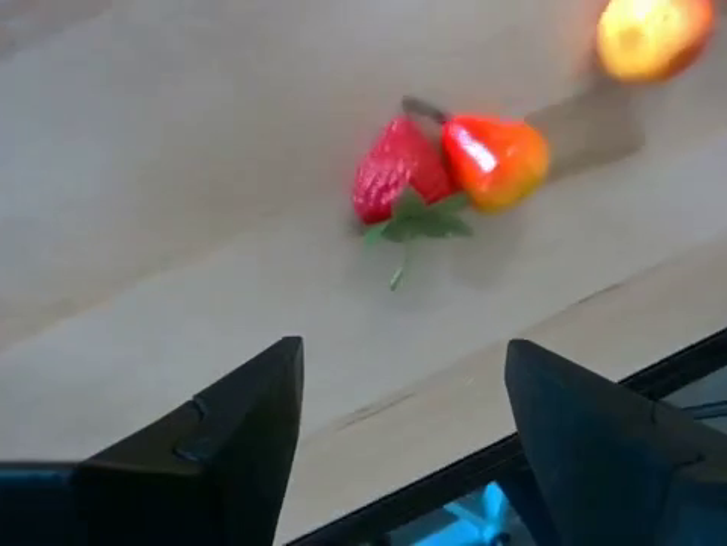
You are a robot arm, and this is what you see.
From the end effector fingertips to the strawberry seen at x=396, y=170 it is 6.0 centimeters.
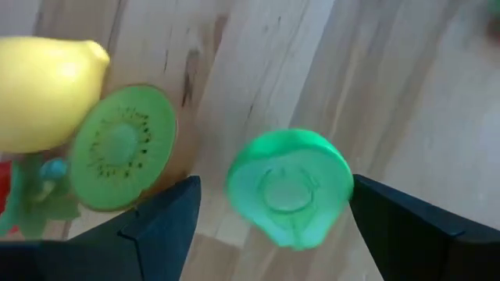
From the end effector fingertips to the lemon seen at x=47, y=94 it is 9.3 centimeters.
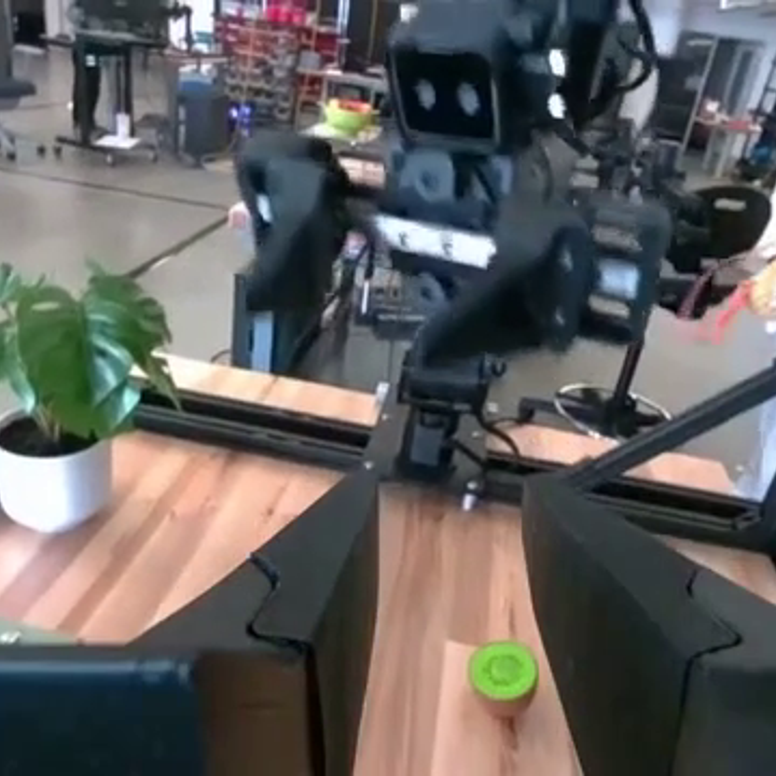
From the end effector fingertips to the green fruit seen at x=503, y=673 it is 42.0 centimeters.
